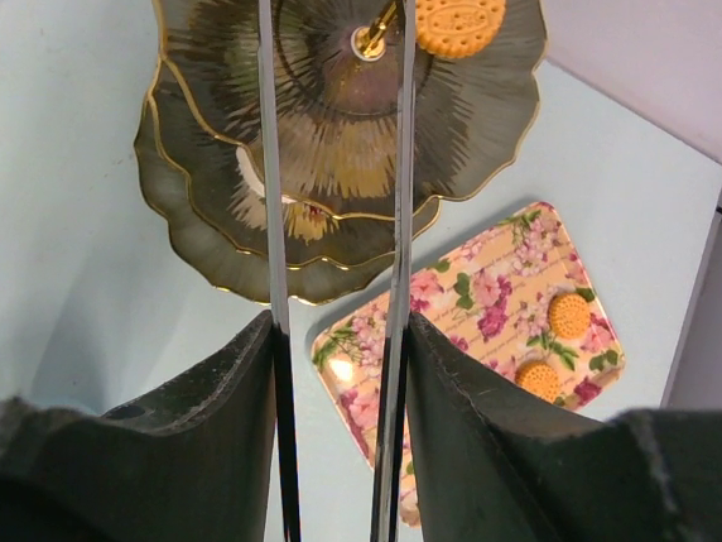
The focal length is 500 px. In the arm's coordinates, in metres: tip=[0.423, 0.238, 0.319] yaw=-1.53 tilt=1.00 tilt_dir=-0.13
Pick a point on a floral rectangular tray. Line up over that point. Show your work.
Floral rectangular tray: at (509, 293)
Spot straight below the gripper: (257, 312)
Gap right in the picture ≈ 0.253 m
Gap up in the picture ≈ 0.018 m
Picture right, in the arm's axes = (cos(yaw), sin(yaw)) = (cos(-1.53), sin(-1.53)) = (0.041, -0.999)
Picture up, in the arm's axes = (-sin(yaw), cos(yaw)) = (0.999, 0.041)
Move = gap right × picture right + gap up × picture up = 0.253 × (0.041, -0.999) + 0.018 × (0.999, 0.041) = (0.028, -0.252) m
New position = tip + move = (0.423, 0.238) + (0.028, -0.252) = (0.451, -0.014) m
Length of the move = √(0.028² + (-0.252)²) = 0.254 m
Already lined up (within 0.02 m)? 0.254 ≥ 0.02, so no
